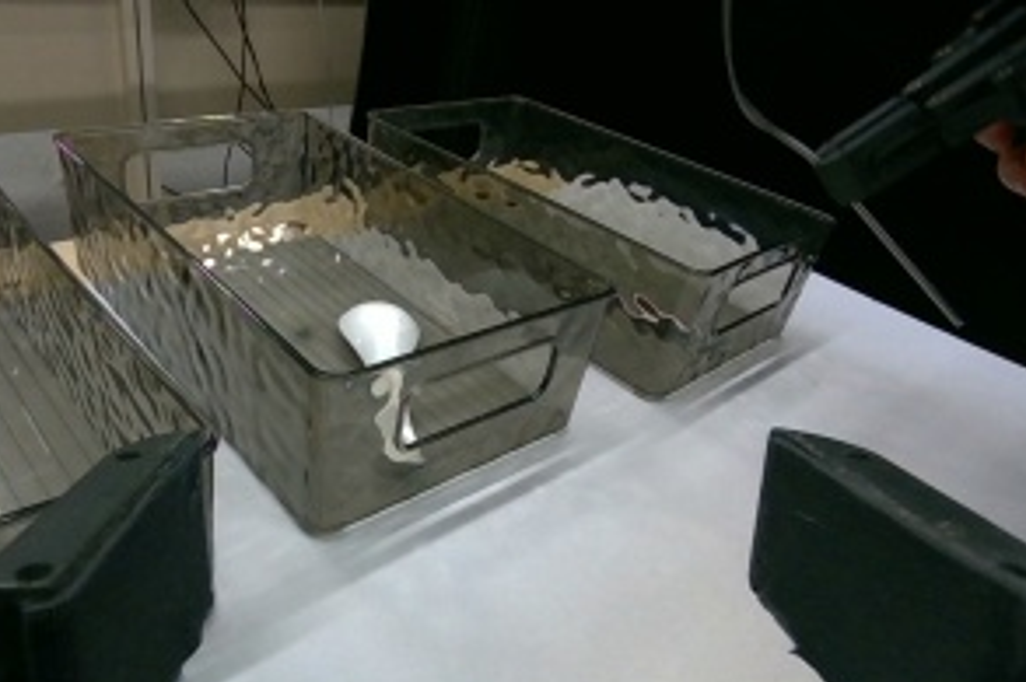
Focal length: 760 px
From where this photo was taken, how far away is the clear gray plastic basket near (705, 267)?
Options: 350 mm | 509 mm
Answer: 509 mm
